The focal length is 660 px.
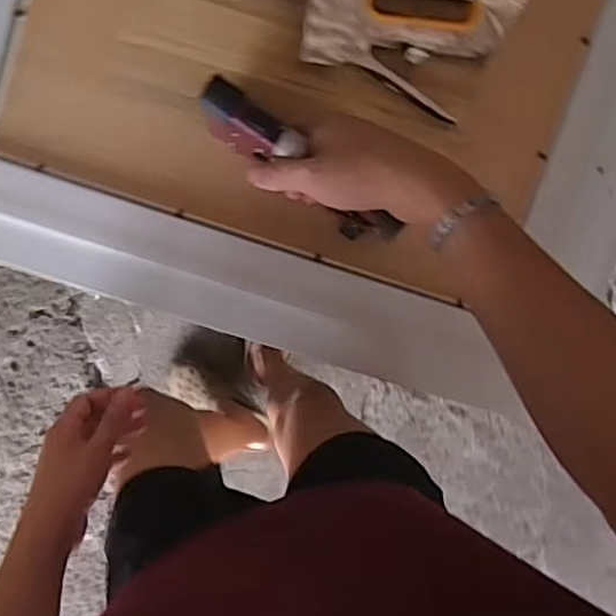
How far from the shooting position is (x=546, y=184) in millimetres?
593

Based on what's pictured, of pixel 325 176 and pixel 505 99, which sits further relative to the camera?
pixel 505 99

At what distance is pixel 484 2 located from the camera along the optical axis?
54.7cm

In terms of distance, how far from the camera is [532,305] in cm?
38.6

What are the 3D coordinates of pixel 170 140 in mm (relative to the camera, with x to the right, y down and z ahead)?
(-118, -141, 550)

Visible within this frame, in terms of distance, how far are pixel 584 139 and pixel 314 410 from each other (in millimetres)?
425

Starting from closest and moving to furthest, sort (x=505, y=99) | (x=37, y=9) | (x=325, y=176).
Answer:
1. (x=325, y=176)
2. (x=37, y=9)
3. (x=505, y=99)

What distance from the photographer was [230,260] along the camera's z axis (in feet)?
1.872

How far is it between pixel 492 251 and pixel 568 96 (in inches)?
10.57

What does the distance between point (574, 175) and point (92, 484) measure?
0.480 meters

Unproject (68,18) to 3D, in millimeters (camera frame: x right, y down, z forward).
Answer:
(-195, -233, 522)

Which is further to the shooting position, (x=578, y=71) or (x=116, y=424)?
(x=578, y=71)

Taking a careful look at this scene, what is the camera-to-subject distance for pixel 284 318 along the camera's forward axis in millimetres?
585

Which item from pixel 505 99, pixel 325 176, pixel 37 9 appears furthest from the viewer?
pixel 505 99

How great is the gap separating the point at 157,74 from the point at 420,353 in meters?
0.325

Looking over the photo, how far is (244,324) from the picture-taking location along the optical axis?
1.901 feet

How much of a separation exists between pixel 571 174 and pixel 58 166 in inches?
17.34

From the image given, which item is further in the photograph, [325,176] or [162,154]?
[162,154]

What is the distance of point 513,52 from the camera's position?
57.9 cm

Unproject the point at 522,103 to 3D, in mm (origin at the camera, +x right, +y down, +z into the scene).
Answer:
(182, -175, 585)

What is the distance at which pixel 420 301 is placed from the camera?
0.583 m

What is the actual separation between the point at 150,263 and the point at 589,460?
0.366 metres

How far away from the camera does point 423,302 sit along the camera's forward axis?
582 mm
